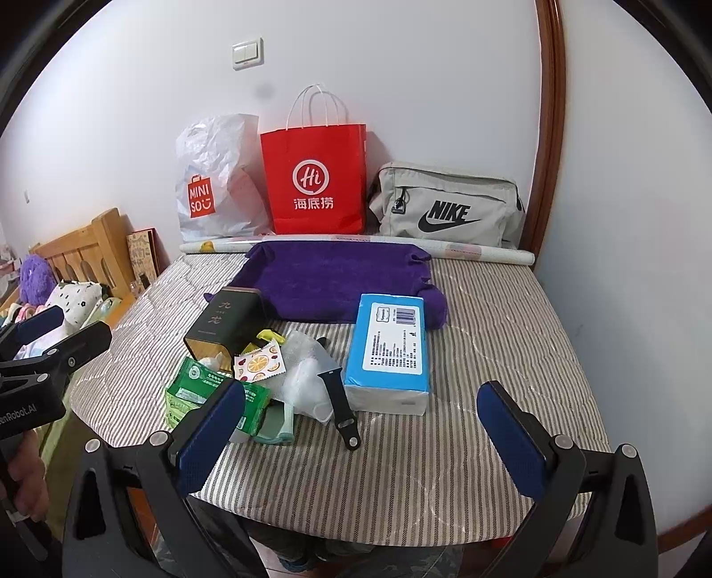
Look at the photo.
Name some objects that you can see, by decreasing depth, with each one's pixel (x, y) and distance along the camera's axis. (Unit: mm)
beige nike bag: [413, 201], 567 mm
white rolled paper: [437, 249], 565 mm
red paper bag: [315, 175], 562 mm
white plastic bag: [216, 198], 540 mm
purple cloth tray: [314, 281], 507 mm
black watch strap: [345, 421], 282 mm
blue white box: [386, 371], 281 mm
clear plastic bag: [301, 387], 278 mm
green plastic packet: [193, 383], 267 mm

